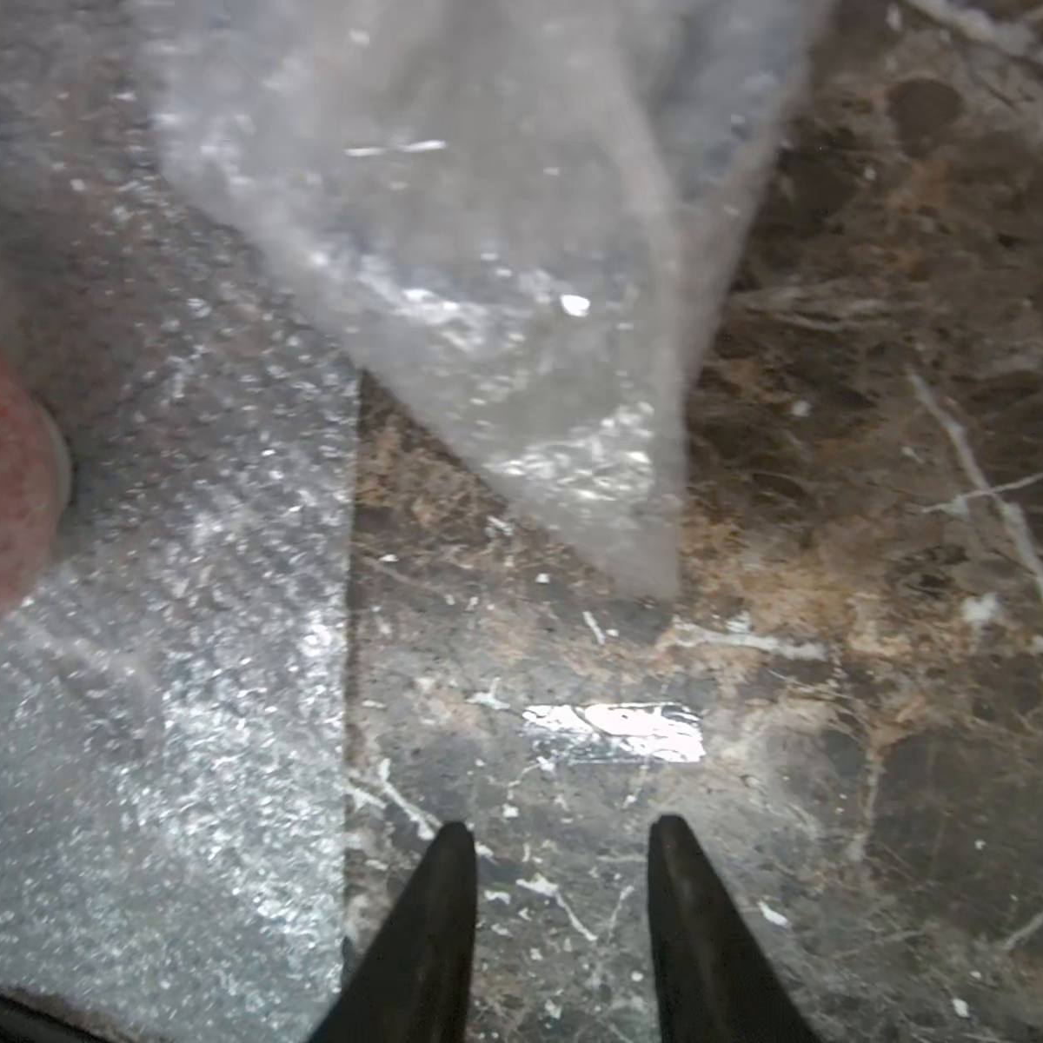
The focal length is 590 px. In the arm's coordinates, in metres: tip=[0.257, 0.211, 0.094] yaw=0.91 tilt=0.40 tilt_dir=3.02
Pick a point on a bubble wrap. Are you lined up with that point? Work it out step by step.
Bubble wrap: pixel (69, 823)
Going straight down, the gripper lands at: (623, 662)
Error right in the image: about -0.219 m
Error up in the image: about -0.080 m
Image right, in the arm's axes = (cos(yaw), sin(yaw)) = (cos(0.91), sin(0.91)) = (0.614, 0.790)
Image up, in the arm's axes = (-sin(yaw), cos(yaw)) = (-0.790, 0.614)
Move = error right * image right + error up * image up = -0.219 * (0.614, 0.790) + (-0.080) * (-0.790, 0.614) = (-0.071, -0.222) m
New position = tip + move = (0.257, 0.211) + (-0.071, -0.222) = (0.186, -0.011) m
Length of the move = sqrt((-0.071)^2 + (-0.222)^2) = 0.233 m
Lined up (within 0.02 m)? 0.233 >= 0.02, so no
